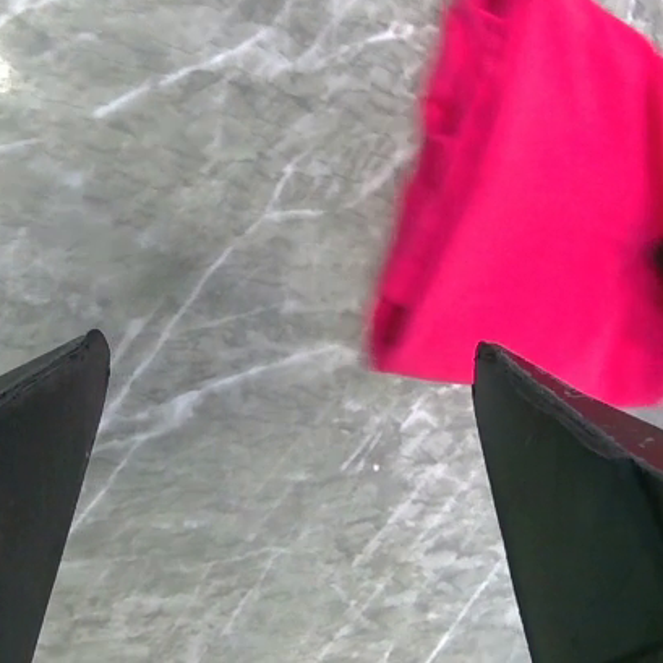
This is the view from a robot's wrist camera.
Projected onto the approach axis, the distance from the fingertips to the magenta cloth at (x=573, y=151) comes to 8 inches.
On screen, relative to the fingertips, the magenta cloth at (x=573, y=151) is higher.
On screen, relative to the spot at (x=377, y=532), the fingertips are higher.
